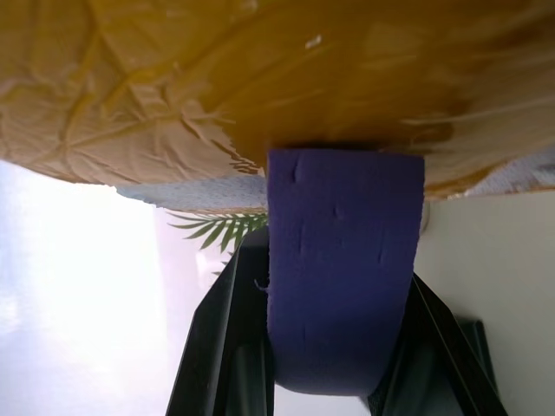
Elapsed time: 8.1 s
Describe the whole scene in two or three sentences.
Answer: A glossy, wrinkled amber-brown surface fills the top of the view, with some rough grey material along its lower edge. Below it, a dark purple pad sits in front of black angular gripper parts. Behind them are a very bright area on the left, a few green fronds and a pale plain surface on the right.
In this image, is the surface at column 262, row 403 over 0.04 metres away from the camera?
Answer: yes
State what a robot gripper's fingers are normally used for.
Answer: Grasping and holding objects
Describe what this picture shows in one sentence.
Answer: A close-up view from a gripper shows a dark purple pad on black jaws right by a large object covered in shiny, wrinkled brown material, with green leaves behind.
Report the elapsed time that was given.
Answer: The elapsed time is 8.1 s.
